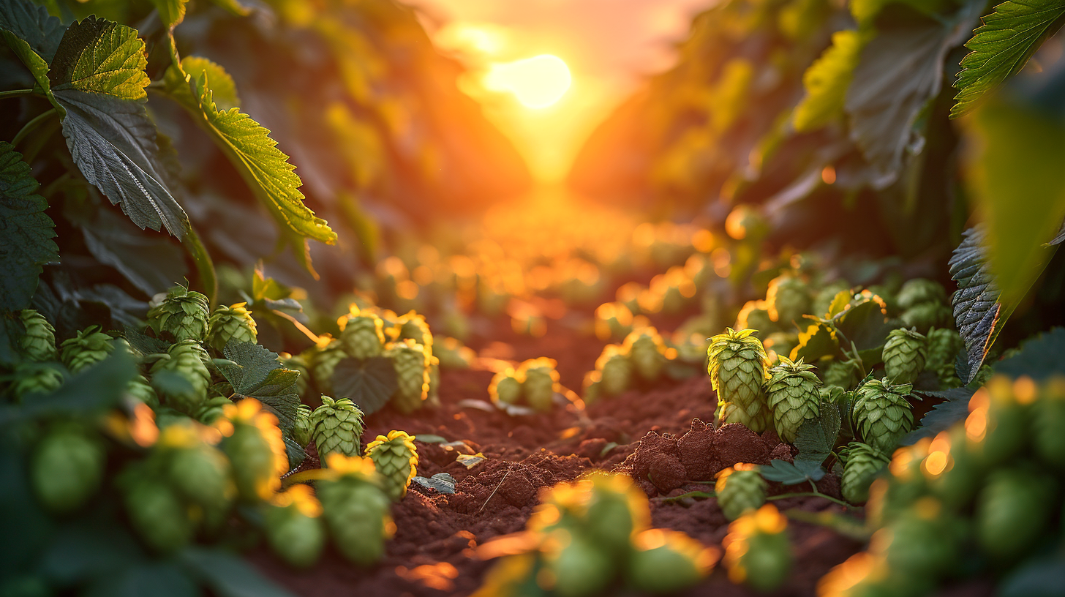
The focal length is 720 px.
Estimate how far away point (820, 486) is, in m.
0.322
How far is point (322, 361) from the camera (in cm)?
42.4
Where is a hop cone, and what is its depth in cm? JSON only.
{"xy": [356, 508], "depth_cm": 26.5}
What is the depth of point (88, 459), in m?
0.238
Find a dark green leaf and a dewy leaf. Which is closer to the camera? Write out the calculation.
Dark green leaf: pixel (366, 382), depth: about 41.8 cm
Dewy leaf: pixel (121, 156), depth: about 36.2 cm
Comparison: 36.2 < 41.8
Answer: dewy leaf
